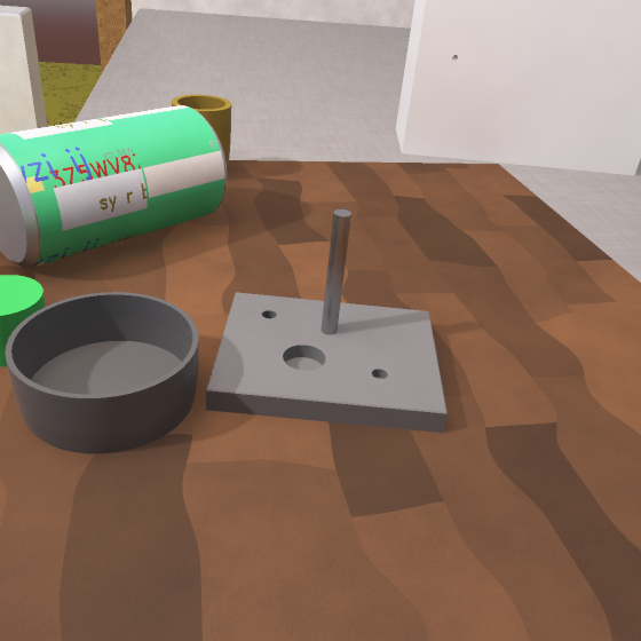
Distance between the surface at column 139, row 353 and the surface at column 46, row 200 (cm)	9
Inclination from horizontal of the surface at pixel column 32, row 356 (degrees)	87
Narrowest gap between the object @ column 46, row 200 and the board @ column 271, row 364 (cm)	8
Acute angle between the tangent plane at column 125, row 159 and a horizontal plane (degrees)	51
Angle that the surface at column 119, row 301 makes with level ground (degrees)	89
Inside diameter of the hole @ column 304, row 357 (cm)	2
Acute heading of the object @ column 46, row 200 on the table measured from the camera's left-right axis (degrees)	46
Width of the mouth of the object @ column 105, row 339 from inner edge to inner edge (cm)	7
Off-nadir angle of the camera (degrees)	57
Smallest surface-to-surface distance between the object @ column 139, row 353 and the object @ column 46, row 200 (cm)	6
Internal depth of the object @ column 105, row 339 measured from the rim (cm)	2
